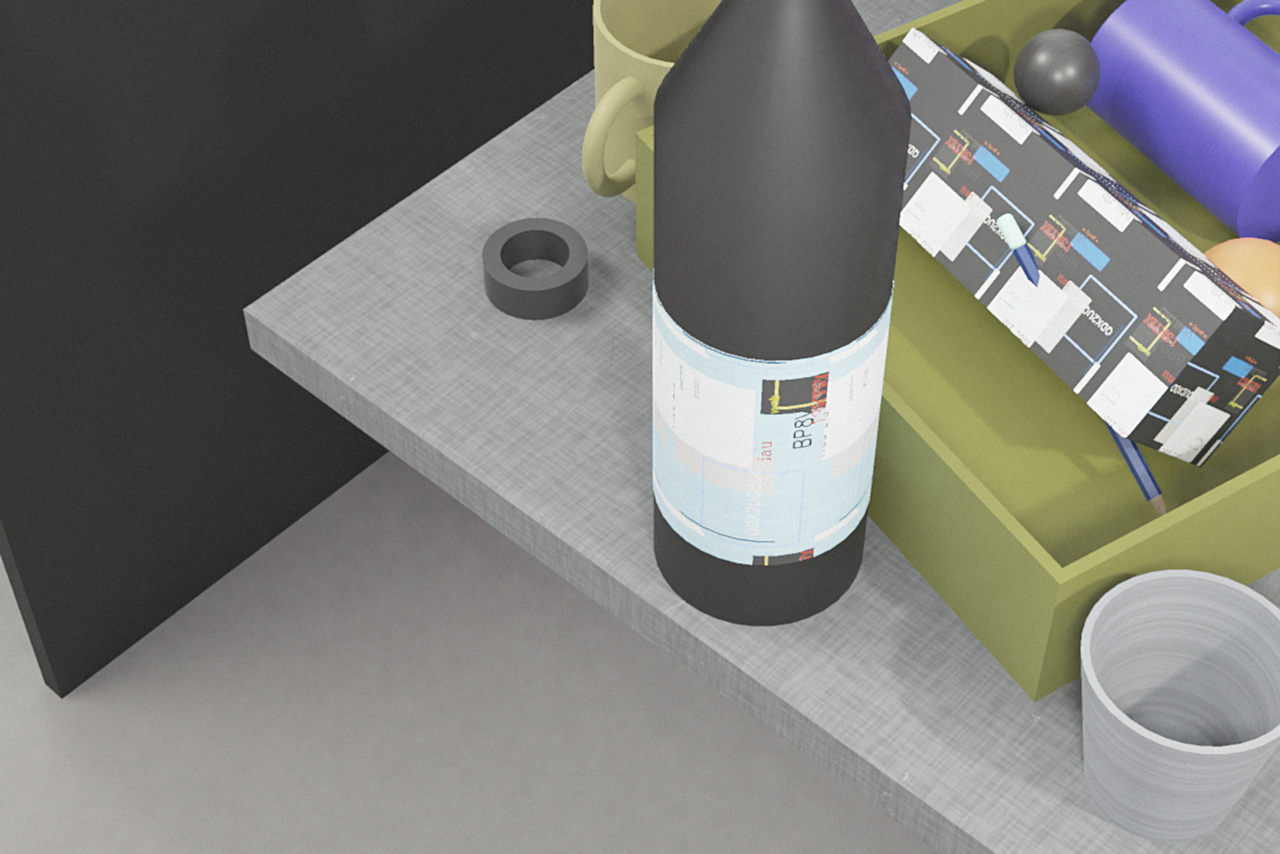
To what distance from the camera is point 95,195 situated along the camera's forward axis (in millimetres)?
1370

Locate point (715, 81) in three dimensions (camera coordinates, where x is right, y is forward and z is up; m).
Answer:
(0.025, 0.723, 0.113)

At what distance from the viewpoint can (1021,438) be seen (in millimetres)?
962

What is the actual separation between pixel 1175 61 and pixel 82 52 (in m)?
0.639

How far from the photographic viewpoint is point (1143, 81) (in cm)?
103.7

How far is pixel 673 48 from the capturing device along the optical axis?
1.098 meters

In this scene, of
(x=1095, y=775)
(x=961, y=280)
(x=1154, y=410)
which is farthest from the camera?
(x=961, y=280)

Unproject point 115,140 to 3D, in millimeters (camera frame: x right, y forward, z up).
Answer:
(-321, 1358, 175)

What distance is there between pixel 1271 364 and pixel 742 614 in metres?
0.243

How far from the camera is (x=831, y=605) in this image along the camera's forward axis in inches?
35.63

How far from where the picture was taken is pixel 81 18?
1.287 metres

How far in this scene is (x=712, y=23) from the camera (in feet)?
2.389

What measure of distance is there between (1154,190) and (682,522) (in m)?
0.340

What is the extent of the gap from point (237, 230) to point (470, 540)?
0.339 m

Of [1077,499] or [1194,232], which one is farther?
[1194,232]

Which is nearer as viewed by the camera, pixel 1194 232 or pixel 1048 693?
pixel 1048 693

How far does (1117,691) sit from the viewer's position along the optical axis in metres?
0.847
